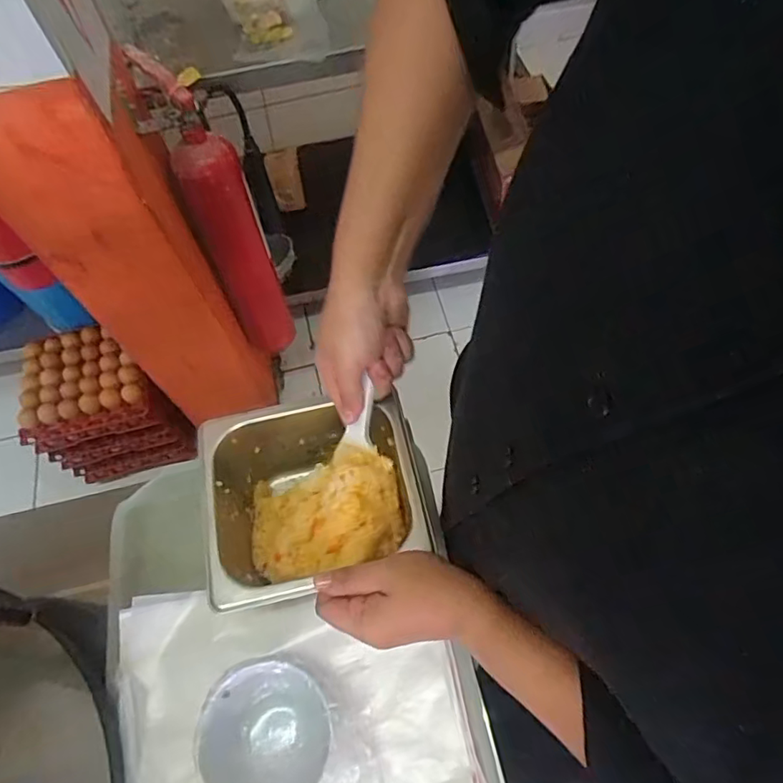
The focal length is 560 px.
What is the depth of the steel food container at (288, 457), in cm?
49.1
